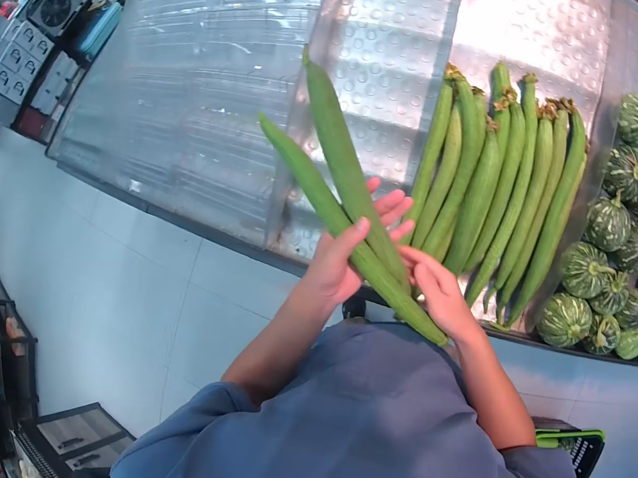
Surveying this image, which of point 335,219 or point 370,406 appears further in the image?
point 335,219

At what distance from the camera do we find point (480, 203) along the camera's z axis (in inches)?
19.26

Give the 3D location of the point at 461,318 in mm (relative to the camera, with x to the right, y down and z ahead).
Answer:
(188, 110, 384)

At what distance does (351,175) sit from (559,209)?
417mm

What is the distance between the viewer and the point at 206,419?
0.25 metres

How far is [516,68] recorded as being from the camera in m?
0.44

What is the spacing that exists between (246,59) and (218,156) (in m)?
0.23

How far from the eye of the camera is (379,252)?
0.37 metres

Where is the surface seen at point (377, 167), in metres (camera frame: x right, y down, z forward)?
(0.114, -0.140, 0.600)

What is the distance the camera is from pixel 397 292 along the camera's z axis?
380mm

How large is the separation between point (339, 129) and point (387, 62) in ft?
1.02

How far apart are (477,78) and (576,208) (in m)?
0.32

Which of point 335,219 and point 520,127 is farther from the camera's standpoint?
point 520,127

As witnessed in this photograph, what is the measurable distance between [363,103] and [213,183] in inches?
15.34

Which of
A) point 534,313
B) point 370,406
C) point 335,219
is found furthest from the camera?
point 534,313

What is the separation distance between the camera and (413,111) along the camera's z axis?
1.764 ft

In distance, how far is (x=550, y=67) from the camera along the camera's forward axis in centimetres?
40.2

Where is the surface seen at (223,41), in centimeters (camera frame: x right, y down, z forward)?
(-23.1, -44.0, 58.9)

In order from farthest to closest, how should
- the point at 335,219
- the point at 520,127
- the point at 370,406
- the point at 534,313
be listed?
the point at 534,313
the point at 520,127
the point at 335,219
the point at 370,406

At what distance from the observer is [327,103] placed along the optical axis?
317 mm

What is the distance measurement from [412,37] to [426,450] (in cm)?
63.5

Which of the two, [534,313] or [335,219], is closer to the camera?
[335,219]

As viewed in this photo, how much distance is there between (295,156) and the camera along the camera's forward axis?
37.7 centimetres
